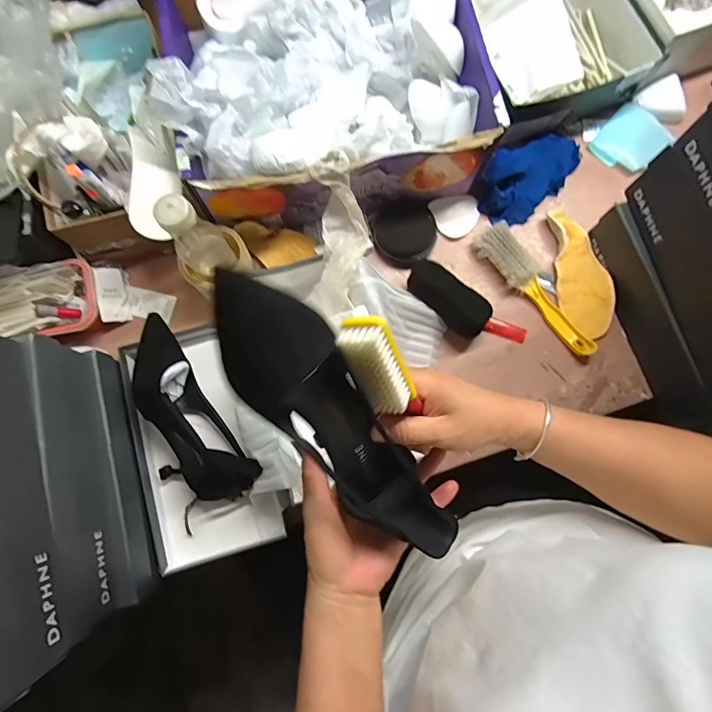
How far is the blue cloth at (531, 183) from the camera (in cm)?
66.0
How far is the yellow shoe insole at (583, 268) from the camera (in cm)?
63.2
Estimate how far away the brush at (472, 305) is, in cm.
60.7
